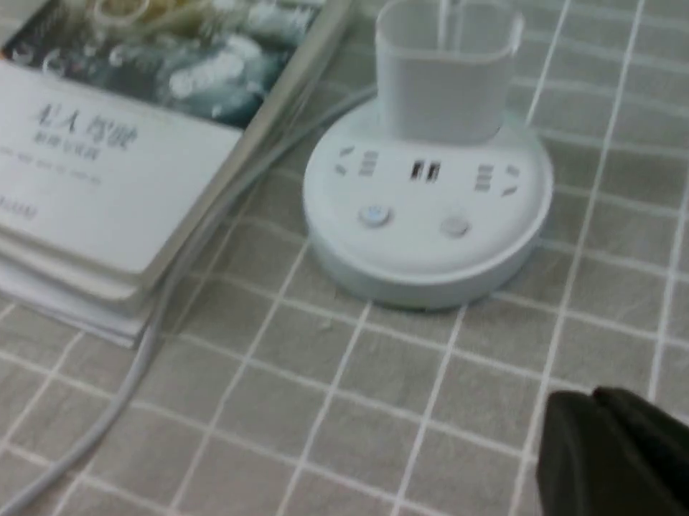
### For this image, determine the depth of pixel [408, 456].
about 30.3 cm

### distance camera pixel [16, 279]
about 36.2 cm

### Compute the depth of pixel [186, 61] in camera coordinates.
about 40.4 cm

### Which is farther out, pixel [103, 490] or pixel [661, 50]?
pixel [661, 50]

### Say the depth of pixel [232, 23].
about 42.0 cm

